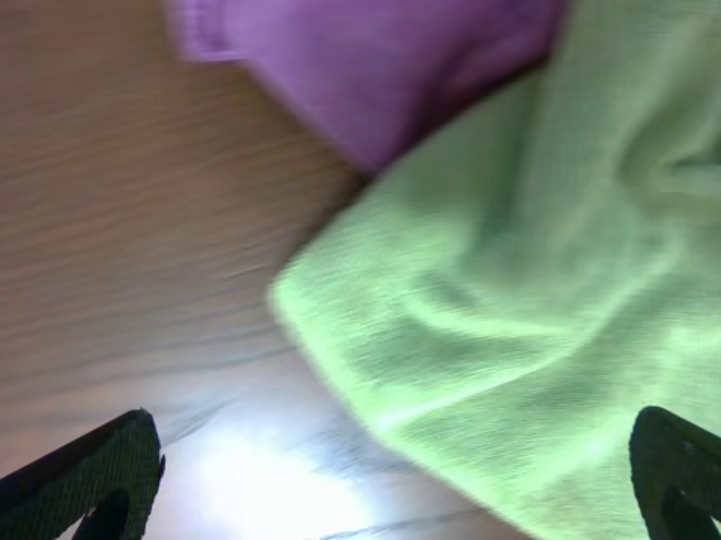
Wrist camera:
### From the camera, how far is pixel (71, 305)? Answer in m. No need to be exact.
I'd estimate 0.19 metres.

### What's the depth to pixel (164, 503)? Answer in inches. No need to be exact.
I'd say 8 inches.

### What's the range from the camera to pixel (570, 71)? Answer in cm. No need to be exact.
Roughly 14 centimetres.

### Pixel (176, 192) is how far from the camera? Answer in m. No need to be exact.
About 0.18 metres from the camera.

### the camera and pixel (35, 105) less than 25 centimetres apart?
yes

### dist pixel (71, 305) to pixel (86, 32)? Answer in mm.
About 100 millimetres.

